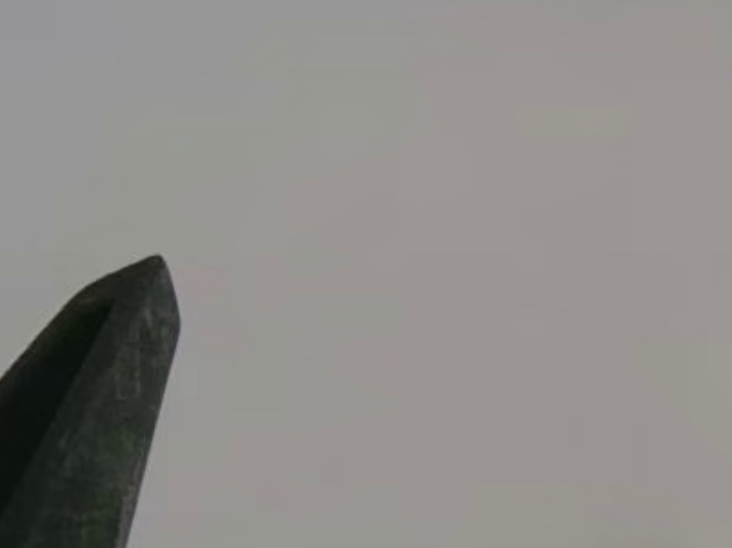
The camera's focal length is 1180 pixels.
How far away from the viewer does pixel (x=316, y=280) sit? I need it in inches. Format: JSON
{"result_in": 11}

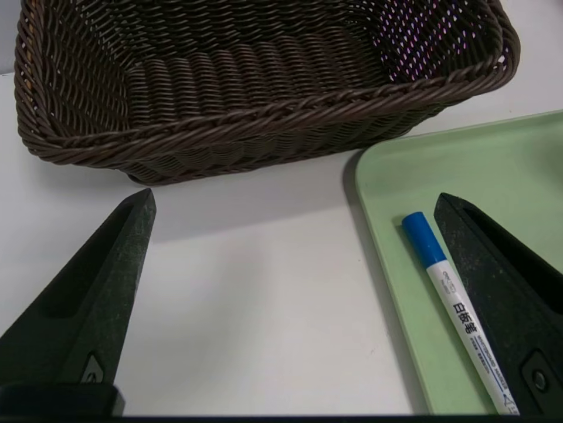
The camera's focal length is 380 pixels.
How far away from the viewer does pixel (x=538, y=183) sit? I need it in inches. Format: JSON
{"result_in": 12}

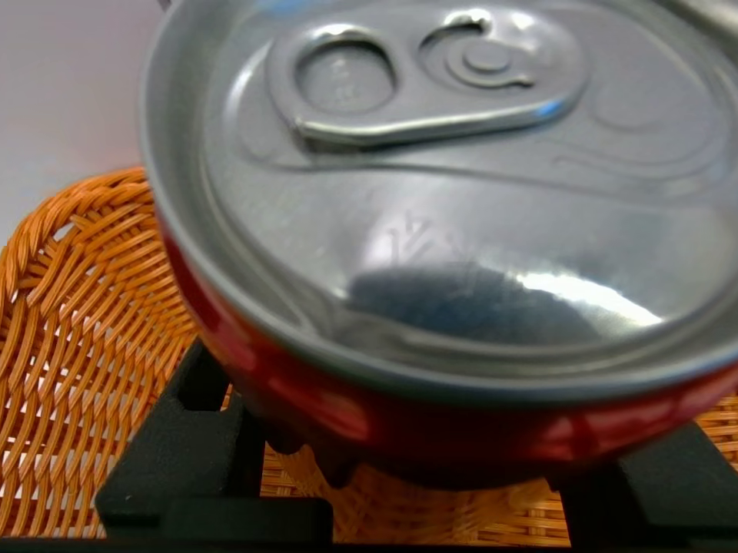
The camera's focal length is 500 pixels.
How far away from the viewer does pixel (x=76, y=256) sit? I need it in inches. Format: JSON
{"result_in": 8}

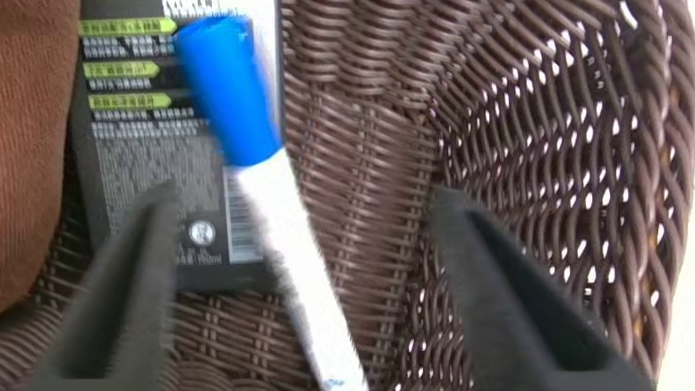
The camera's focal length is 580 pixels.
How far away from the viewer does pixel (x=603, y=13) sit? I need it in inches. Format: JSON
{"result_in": 8}

